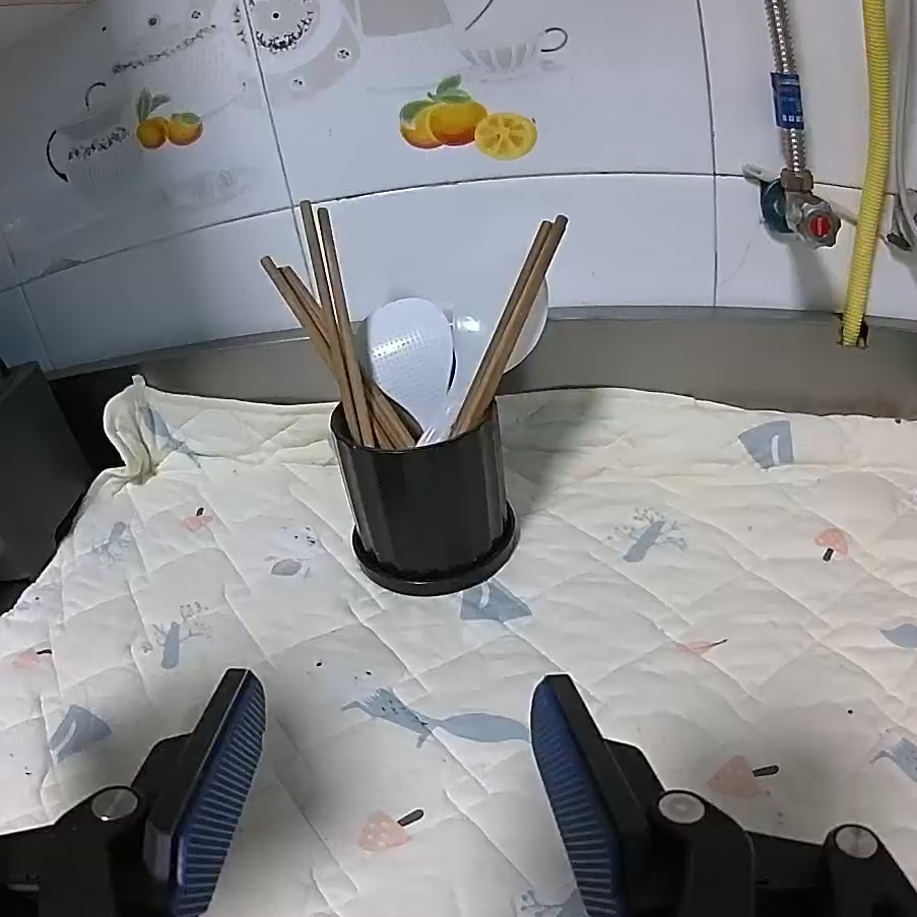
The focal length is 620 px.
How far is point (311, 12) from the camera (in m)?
0.347
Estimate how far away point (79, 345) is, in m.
0.584
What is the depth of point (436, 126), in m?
0.393
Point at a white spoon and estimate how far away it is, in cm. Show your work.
Location: (412, 355)
Endpoints: (406, 297), (413, 416)
Size in pixels = sqrt((413 - 406)**2 + (416 - 297)**2) = 119 px
Physical size ~ 8.4 cm
Depth = focal length * physical size / size in pixels = 620 * 8.4 / 119 = 43.8 cm
